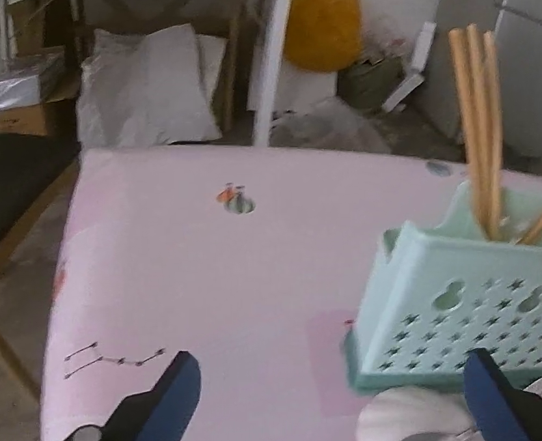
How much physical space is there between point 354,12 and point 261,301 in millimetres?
1715

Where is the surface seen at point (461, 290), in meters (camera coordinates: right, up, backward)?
(0.100, -0.036, -0.191)

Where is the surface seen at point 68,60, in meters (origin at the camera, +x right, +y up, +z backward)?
(-0.803, 0.621, -1.325)

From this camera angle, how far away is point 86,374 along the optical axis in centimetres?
24.6

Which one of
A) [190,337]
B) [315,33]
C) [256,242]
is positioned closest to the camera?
[190,337]

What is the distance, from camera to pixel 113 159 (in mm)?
481

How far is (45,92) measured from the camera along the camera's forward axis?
41.89 inches

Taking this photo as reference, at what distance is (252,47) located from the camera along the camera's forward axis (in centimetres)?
161.0

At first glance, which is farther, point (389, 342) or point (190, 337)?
point (190, 337)

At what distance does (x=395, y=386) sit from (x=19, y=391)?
78.8 centimetres

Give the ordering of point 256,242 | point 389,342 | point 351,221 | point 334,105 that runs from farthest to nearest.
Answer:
point 334,105
point 351,221
point 256,242
point 389,342

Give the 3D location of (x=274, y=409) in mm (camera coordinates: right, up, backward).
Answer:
(-1, -123, -242)

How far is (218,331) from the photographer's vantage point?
290 millimetres

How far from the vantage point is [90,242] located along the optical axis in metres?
0.356

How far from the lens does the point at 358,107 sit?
1881 mm

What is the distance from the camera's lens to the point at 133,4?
161.0 centimetres

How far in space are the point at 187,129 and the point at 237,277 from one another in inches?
48.47

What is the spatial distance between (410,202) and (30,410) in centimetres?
79.6

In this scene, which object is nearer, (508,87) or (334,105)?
(334,105)

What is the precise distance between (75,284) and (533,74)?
77.35 inches

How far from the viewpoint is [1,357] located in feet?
1.572

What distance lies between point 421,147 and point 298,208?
1.493 metres
